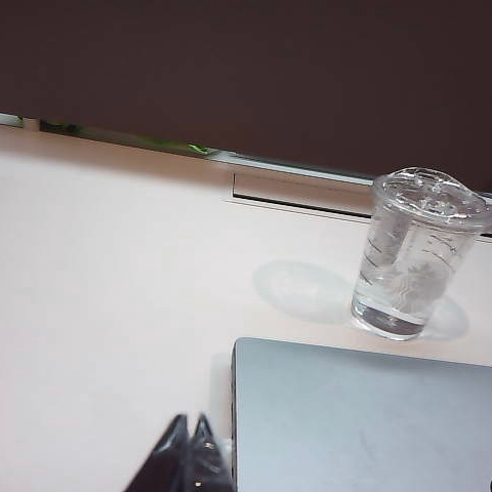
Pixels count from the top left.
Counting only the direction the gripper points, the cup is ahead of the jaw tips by 24.1cm.
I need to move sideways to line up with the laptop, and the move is 10.5cm to the right.
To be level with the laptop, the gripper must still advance 13.9cm.
